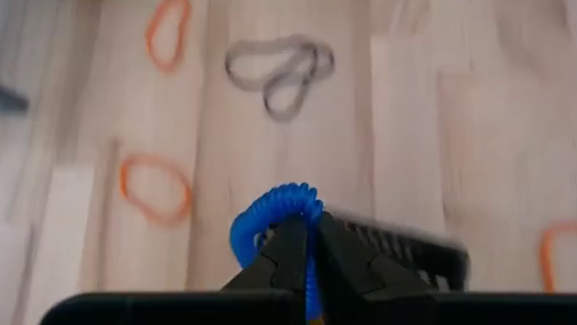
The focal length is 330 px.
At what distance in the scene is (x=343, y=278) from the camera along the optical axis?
0.220 ft

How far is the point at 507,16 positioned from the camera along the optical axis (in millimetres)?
251

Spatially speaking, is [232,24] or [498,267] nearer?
[498,267]

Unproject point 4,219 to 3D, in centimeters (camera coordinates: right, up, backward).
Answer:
(-25.0, -5.0, -27.7)

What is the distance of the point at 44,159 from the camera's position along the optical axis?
11.20 inches

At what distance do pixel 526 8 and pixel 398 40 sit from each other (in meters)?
0.095

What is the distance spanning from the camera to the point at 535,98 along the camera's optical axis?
0.234m

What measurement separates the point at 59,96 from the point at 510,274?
1.276 feet

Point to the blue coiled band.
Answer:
(275, 204)

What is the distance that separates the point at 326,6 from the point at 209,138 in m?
0.146

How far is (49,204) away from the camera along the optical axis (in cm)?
27.3

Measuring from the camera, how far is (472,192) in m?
0.226

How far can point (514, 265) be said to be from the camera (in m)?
0.212

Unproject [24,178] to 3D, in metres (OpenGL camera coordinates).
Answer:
(-0.236, -0.014, -0.283)

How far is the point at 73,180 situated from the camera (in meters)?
0.275

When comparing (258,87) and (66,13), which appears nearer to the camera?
(258,87)

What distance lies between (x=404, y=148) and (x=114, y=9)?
11.55 inches

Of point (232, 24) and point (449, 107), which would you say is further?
point (232, 24)
